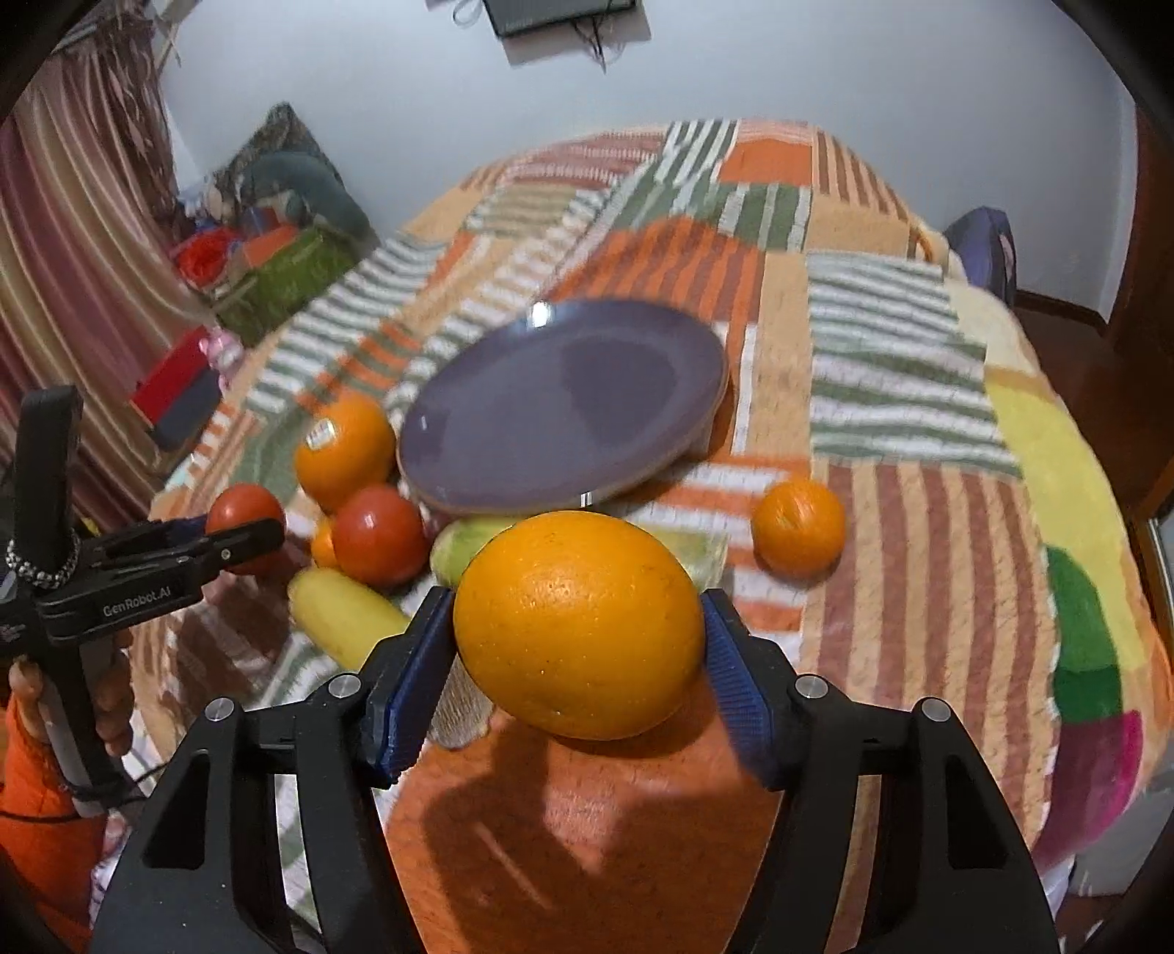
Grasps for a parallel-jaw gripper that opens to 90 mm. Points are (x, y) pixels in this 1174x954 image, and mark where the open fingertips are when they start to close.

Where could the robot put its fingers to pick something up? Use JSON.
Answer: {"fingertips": [[692, 517], [891, 550]]}

